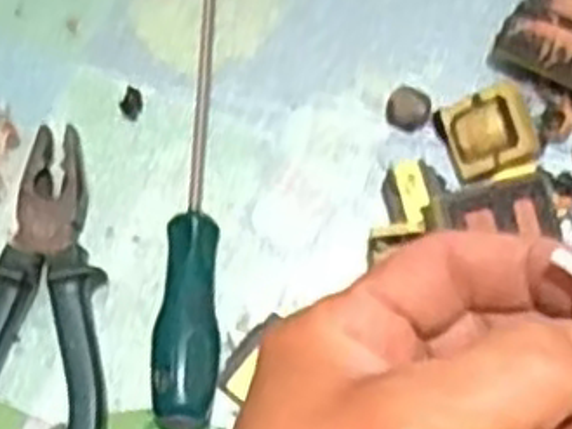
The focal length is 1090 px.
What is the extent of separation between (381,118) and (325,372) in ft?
0.96

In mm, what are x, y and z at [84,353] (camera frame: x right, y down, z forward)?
(-89, 61, 476)

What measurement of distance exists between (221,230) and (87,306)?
7.1 cm

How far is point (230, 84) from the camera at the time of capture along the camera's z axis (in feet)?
1.74

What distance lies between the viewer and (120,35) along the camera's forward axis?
546 mm

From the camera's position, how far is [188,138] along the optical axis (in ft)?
1.72

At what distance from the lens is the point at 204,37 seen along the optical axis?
1.774ft

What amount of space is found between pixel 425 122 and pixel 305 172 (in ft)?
0.20

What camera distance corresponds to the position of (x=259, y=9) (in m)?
0.55

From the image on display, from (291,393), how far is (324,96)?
30.0cm

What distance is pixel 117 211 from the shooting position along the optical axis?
0.51 meters

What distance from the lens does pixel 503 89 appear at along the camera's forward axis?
1.612 feet

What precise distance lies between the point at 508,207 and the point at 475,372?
0.828 ft

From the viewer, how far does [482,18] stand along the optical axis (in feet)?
1.75

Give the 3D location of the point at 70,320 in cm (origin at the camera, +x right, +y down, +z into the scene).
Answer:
(-9.6, 4.7, 48.0)

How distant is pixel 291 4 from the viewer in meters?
0.55

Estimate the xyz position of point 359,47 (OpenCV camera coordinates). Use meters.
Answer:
(0.036, -0.082, 0.537)
